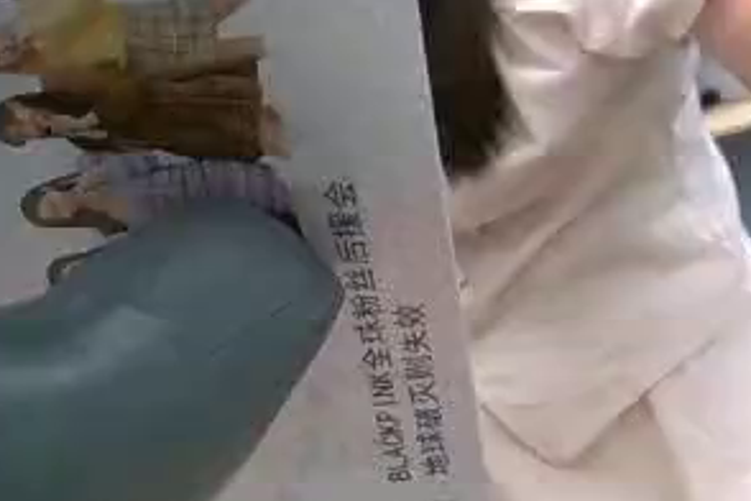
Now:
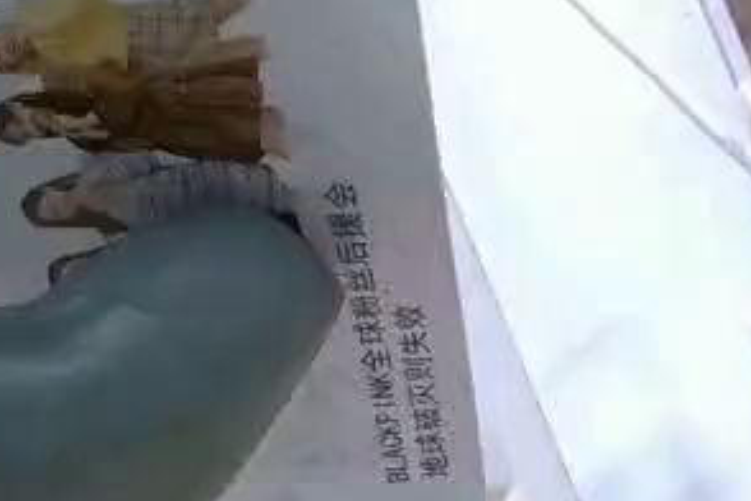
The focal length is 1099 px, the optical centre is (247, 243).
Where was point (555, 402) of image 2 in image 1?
out of view
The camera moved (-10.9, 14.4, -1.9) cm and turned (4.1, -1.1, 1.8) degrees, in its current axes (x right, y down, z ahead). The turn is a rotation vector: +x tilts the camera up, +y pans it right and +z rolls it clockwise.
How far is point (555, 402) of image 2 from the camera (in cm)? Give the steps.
In image 1: out of view, so can't triangulate
Depth by eye ≈ 28.9 cm
